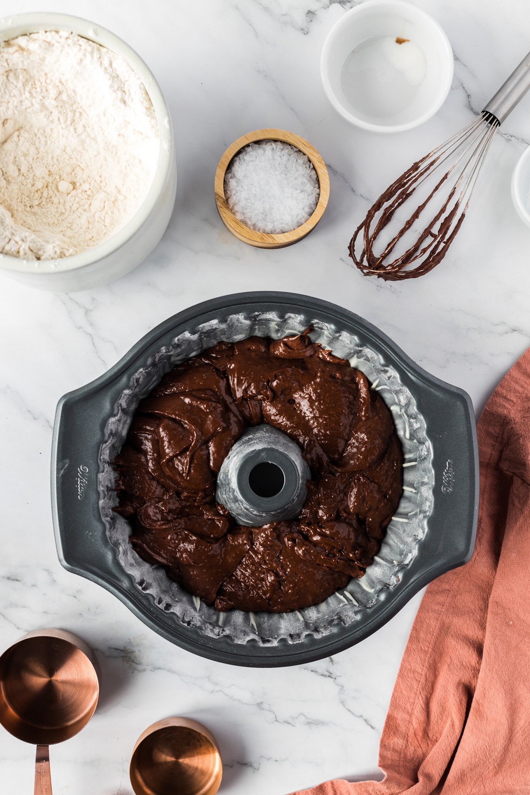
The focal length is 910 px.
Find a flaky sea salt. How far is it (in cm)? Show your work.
Position in the image: (272, 187)
Edge pixels: (233, 160), (311, 214)
Apparent size = √((311 − 233)² + (214 − 160)²) = 95 px
True size ≈ 7.2 cm
Depth = focal length × true size ÷ apparent size = 910 × 7.2 ÷ 95 = 69.0 cm
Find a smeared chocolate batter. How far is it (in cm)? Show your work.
Position in the image: (202, 444)
Edge pixels: (124, 516), (393, 430)
Apparent size = √((393 − 124)² + (516 − 430)²) = 282 px
True size ≈ 19.7 cm
Depth = focal length × true size ÷ apparent size = 910 × 19.7 ÷ 282 = 63.6 cm
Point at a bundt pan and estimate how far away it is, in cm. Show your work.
Position in the image: (407, 534)
Edge pixels: (51, 486), (478, 483)
Apparent size = √((478 − 51)² + (486 − 483)²) = 427 px
True size ≈ 28.4 cm
Depth = focal length × true size ÷ apparent size = 910 × 28.4 ÷ 427 = 60.5 cm
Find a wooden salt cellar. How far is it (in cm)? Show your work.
Position in the image: (263, 236)
Edge pixels: (258, 247), (284, 130)
Apparent size = √((284 − 258)² + (247 − 130)²) = 120 px
True size ≈ 9.0 cm
Depth = focal length × true size ÷ apparent size = 910 × 9.0 ÷ 120 = 68.2 cm
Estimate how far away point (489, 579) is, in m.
0.741
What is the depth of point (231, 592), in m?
0.640
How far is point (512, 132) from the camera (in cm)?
72.8
